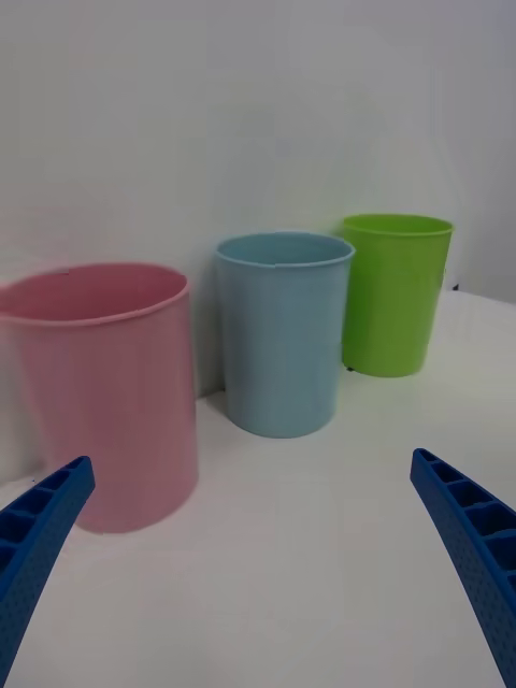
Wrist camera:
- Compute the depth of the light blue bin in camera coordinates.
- ~18.3 inches
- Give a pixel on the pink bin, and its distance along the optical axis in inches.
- (101, 397), 13.3 inches
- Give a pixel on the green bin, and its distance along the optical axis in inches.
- (393, 290), 23.7 inches
